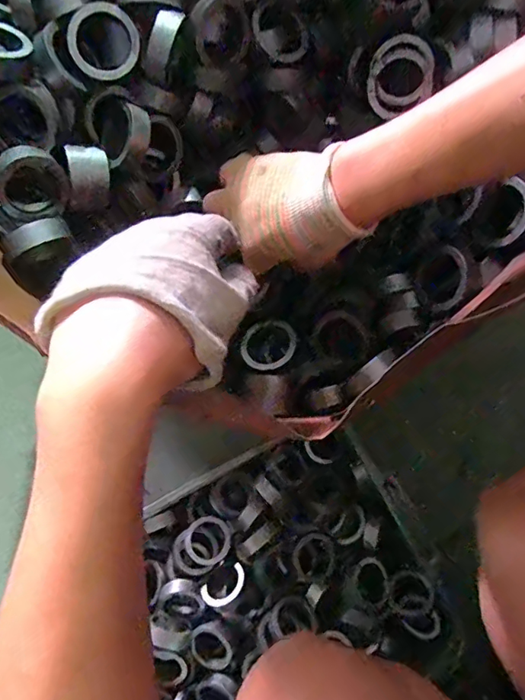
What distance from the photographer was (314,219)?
1.114 feet

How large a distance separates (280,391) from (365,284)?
0.124 metres

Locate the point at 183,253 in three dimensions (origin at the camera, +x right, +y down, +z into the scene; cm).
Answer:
(-3.8, -4.6, 23.6)

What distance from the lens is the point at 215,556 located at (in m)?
0.581

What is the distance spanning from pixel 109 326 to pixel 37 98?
0.255m

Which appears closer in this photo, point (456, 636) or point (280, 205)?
point (280, 205)

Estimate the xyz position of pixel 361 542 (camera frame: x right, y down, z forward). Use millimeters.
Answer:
(117, 226, 585)

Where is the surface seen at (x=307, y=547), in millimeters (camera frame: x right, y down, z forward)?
(53, 233, 589)

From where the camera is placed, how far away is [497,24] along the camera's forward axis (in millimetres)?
372

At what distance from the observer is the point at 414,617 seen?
56.1 centimetres

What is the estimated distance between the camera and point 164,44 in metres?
0.373

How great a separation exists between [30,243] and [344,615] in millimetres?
510

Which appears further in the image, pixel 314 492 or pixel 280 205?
pixel 314 492

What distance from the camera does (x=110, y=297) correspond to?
0.217 m

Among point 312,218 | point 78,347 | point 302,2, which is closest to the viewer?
point 78,347

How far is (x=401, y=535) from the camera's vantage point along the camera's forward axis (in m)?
0.572

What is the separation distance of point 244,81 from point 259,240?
0.512 ft

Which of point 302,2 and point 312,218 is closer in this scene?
point 312,218

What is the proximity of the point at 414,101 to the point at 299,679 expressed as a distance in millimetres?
448

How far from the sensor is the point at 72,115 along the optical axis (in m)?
0.397

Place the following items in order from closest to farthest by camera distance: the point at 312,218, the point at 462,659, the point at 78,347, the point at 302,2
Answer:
1. the point at 78,347
2. the point at 312,218
3. the point at 302,2
4. the point at 462,659

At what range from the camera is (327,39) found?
0.411 meters

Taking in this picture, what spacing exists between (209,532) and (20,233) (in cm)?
38.9
